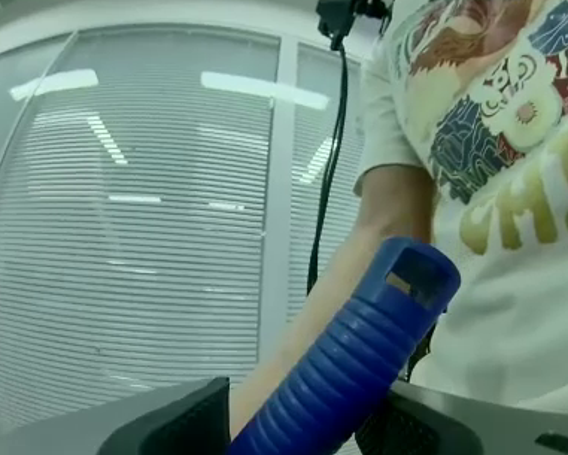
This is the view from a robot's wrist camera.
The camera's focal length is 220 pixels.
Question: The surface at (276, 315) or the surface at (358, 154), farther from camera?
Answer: The surface at (358, 154)

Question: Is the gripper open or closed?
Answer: Open, with the blue object between its fingers

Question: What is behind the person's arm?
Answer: A large window or glass panel with horizontal blinds is behind the arm.

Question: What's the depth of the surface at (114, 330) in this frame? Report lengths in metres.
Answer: 0.563 meters

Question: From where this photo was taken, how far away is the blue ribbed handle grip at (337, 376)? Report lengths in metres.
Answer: 0.053 meters

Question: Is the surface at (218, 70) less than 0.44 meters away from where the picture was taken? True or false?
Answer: False

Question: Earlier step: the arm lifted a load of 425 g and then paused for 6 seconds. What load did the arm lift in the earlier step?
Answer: 425 g

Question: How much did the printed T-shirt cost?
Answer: The photo can't show what the T-shirt cost.

